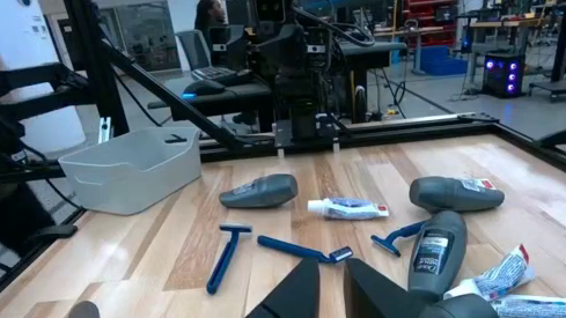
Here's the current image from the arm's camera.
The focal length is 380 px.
Which way is the dark grey oblong plastic bottle at pixel [440, 193], left or right of the gripper jaws?
Right.
What is the remaining forward travel for the fingers to reach the dark grey oblong plastic bottle at pixel [440, 193]?
33 centimetres.
